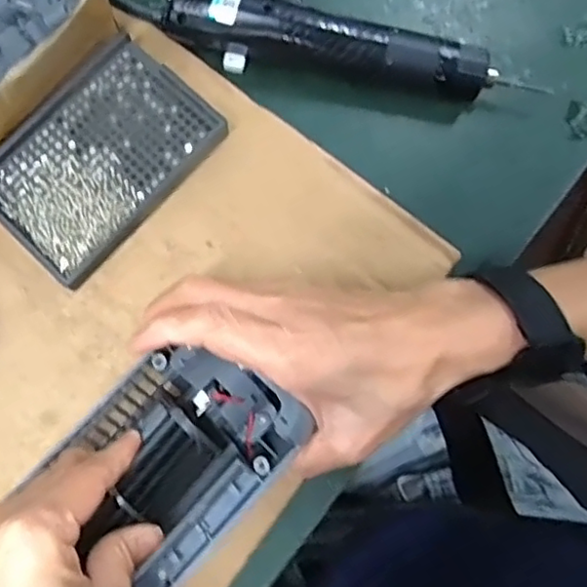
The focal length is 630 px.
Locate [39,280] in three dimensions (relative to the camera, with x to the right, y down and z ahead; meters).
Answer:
(-0.151, -0.008, 0.361)

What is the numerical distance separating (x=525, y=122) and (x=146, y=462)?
303 millimetres

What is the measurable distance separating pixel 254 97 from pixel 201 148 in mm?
62

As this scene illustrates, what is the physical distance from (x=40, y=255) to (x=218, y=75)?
0.517 feet

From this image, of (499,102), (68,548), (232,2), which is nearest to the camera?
(68,548)

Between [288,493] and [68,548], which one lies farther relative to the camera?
[288,493]

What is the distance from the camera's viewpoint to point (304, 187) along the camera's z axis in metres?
0.39

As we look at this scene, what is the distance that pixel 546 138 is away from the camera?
41.2 centimetres

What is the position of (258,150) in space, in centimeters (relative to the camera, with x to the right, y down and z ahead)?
(-2.2, -9.0, 38.6)

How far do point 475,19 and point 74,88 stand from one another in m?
0.27

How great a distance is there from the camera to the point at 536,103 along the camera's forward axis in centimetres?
40.9

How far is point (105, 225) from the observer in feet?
1.16

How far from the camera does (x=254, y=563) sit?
369mm

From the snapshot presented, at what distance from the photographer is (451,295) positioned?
32.5cm

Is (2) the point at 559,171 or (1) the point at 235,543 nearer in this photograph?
(1) the point at 235,543

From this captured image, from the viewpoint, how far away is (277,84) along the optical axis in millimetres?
398

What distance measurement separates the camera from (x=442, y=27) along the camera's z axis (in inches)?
16.28

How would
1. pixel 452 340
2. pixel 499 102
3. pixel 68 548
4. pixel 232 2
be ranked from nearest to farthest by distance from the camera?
pixel 68 548 < pixel 452 340 < pixel 232 2 < pixel 499 102

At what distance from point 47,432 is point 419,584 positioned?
237 millimetres

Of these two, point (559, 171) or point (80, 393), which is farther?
point (559, 171)

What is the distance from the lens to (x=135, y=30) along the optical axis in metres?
0.37

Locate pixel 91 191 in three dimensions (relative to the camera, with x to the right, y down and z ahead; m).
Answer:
(-0.119, -0.060, 0.354)

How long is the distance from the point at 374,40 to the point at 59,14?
18.6cm
